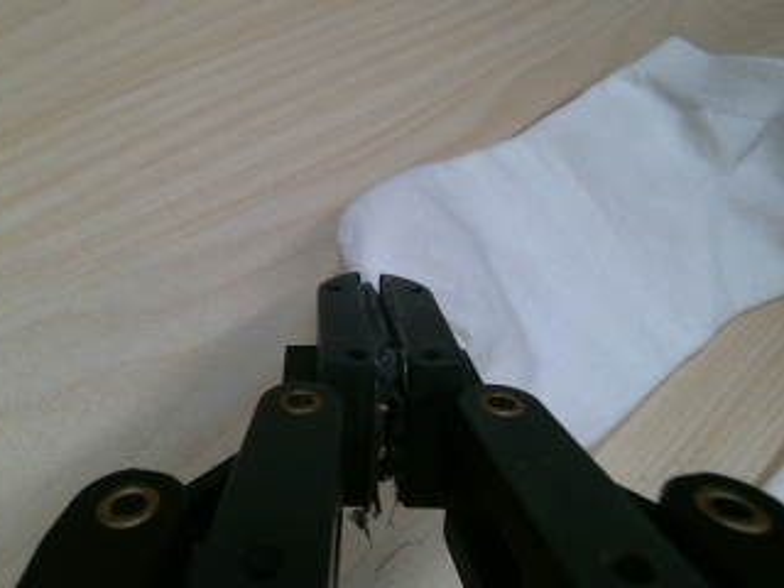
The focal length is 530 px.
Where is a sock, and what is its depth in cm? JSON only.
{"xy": [601, 233], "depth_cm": 15.9}
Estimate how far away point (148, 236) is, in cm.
13.5
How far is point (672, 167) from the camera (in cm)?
16.3
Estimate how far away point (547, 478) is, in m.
0.056
